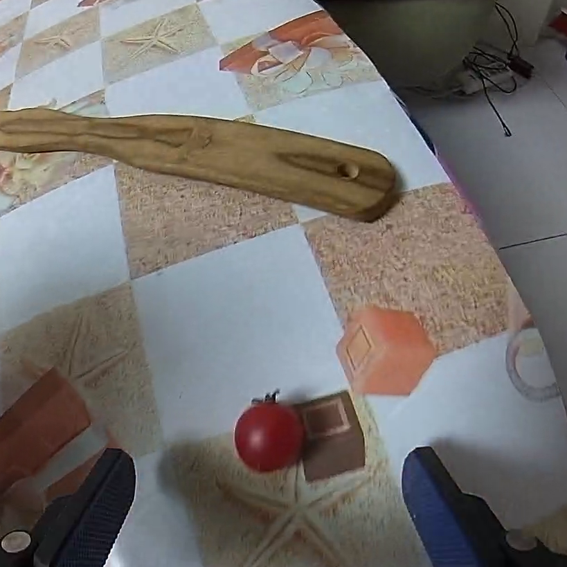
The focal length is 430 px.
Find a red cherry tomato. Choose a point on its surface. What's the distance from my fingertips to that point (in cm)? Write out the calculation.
Where the fingertips would meet: pixel (270, 460), depth ≈ 12.9 cm
Red cherry tomato: pixel (268, 432), depth ≈ 11.6 cm
Ahead = object depth - fingertip depth = 11.6 - 12.9 = -1.3 cm
Right of the fingertips ≈ -0.1 cm
Down from the fingertips ≈ -1.2 cm
Total distance = √(ahead² + right² + down²) = √((-1.3)² + (-0.1)² + (-1.2)²) = 1.8 cm
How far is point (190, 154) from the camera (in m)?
0.155
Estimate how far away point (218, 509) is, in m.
0.127
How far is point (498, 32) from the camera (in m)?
0.836
